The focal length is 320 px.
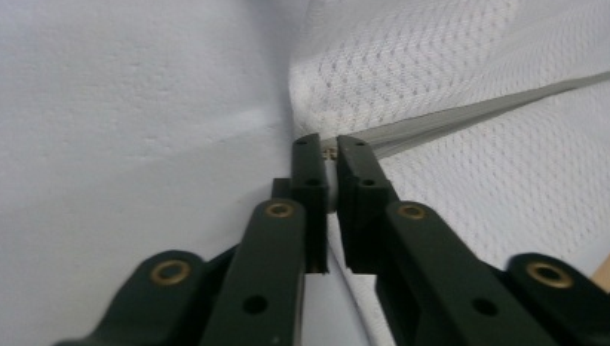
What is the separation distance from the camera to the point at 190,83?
0.370ft

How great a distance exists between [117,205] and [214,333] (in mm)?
67

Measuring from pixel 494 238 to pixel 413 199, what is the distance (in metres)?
0.054

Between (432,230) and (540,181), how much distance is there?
6.16 inches

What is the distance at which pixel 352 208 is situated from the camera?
8.1 centimetres

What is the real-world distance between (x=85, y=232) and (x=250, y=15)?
98 millimetres

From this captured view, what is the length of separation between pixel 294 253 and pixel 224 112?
7.0 cm

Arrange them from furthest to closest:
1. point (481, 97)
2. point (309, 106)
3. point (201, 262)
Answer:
point (481, 97) → point (309, 106) → point (201, 262)

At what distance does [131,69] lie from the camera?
106 millimetres

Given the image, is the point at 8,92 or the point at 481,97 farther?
the point at 481,97

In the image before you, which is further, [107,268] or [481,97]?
[481,97]

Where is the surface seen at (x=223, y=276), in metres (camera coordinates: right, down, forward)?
(-0.017, 0.022, 0.068)

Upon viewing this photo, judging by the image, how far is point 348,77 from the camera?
0.379ft

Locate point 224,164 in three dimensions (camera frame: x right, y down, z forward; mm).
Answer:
(-28, -3, 111)

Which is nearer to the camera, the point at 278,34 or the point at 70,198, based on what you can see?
the point at 70,198

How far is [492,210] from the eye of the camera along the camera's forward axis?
15.9 cm

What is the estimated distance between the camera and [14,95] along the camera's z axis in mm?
90

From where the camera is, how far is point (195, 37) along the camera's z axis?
11.8 cm

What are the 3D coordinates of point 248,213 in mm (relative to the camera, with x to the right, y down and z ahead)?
(-20, 14, 112)

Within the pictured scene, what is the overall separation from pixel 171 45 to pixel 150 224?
0.063 metres

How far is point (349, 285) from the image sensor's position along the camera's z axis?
0.124 meters

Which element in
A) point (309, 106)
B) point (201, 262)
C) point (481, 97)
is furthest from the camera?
point (481, 97)

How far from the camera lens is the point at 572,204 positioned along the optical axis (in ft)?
0.611
